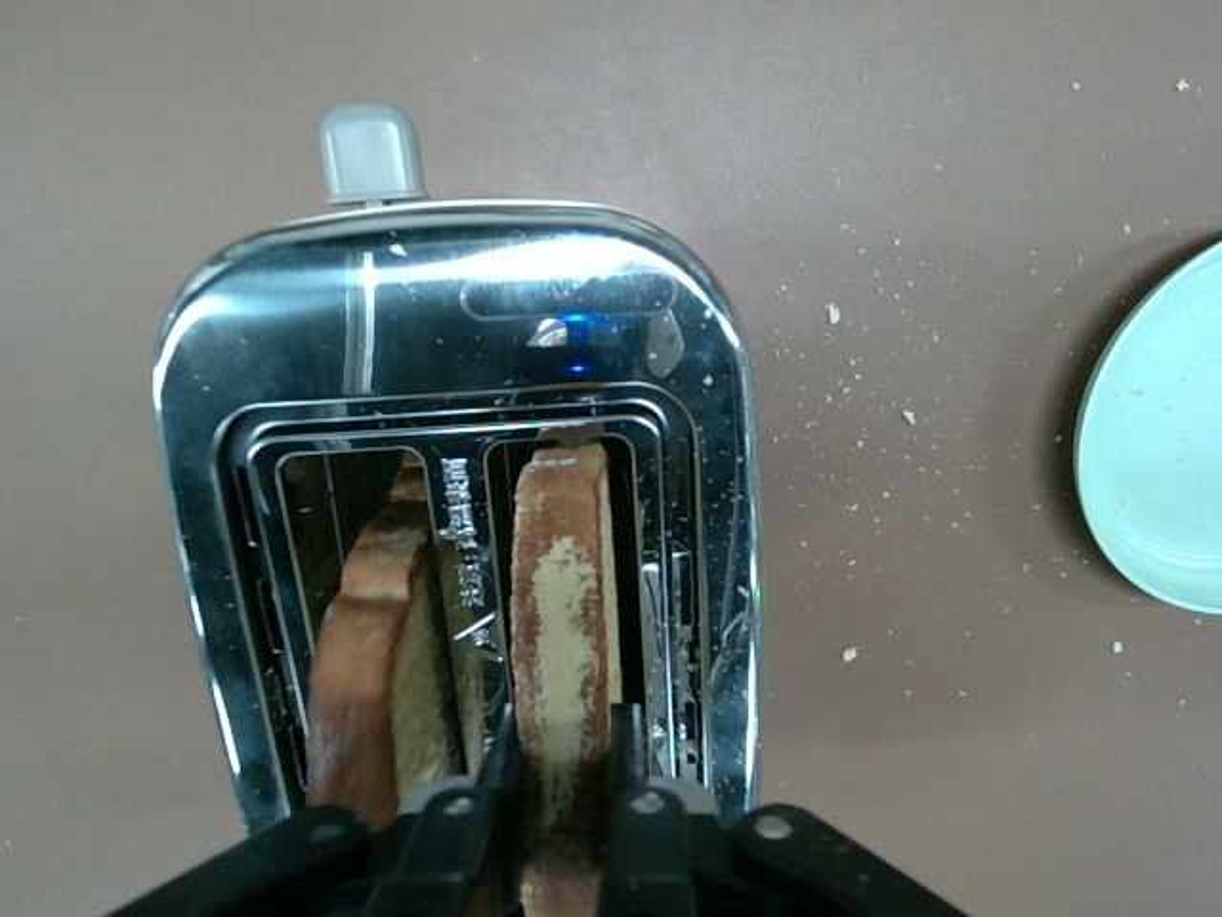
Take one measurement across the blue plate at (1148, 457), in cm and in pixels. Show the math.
Physical size ≈ 15.1 cm
Opposite edges: (1148, 297), (1148, 591)
Apparent size = 591 - 297 = 294 px
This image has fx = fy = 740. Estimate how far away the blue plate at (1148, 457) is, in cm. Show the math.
Depth = focal length · physical size / apparent size = 740 · 15.1 / 294 = 38.0 cm
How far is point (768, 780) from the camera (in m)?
0.43
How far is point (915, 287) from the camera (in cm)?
35.0
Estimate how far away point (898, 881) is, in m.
0.10
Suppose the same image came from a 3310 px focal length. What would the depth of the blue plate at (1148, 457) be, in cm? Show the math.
Depth = focal length · physical size / apparent size = 3310 · 15.1 / 294 = 170.0 cm
